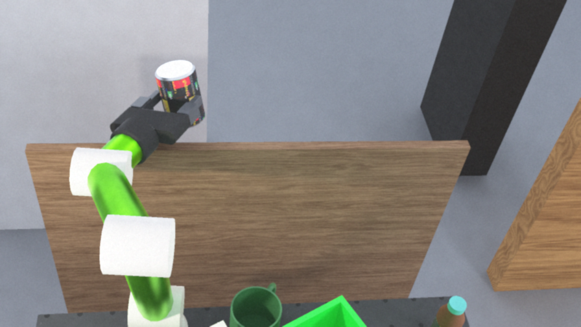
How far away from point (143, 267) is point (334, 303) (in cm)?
32.0

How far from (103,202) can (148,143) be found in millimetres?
197

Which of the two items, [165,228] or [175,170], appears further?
[175,170]

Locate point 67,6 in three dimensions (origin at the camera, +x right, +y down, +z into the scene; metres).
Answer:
(-0.599, -0.423, 1.766)

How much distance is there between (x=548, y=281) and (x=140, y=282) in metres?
1.930

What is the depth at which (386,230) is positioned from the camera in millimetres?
1428

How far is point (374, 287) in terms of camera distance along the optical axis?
1.590 metres

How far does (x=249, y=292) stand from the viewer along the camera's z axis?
116.2cm

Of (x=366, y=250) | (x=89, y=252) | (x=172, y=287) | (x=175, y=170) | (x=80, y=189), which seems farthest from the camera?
(x=366, y=250)

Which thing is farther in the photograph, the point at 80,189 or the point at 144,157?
the point at 144,157

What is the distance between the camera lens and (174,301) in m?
1.071

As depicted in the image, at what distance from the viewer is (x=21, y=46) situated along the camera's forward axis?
184.0 centimetres

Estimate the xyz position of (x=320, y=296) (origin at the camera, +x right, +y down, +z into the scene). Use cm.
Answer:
(7.2, 32.3, 159.4)

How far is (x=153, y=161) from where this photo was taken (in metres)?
1.197

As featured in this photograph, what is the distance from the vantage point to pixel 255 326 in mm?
1204

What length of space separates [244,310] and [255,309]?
0.073 feet

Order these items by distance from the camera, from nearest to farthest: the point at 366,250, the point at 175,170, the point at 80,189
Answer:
the point at 80,189, the point at 175,170, the point at 366,250

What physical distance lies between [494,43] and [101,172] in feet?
5.763

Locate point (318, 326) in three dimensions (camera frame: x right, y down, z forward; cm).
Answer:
(4.3, 25.3, 101.8)

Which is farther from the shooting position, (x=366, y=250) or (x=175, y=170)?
(x=366, y=250)

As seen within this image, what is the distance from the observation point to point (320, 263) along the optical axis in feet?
4.896

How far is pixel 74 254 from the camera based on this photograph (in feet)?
4.485

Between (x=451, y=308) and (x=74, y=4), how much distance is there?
49.77 inches
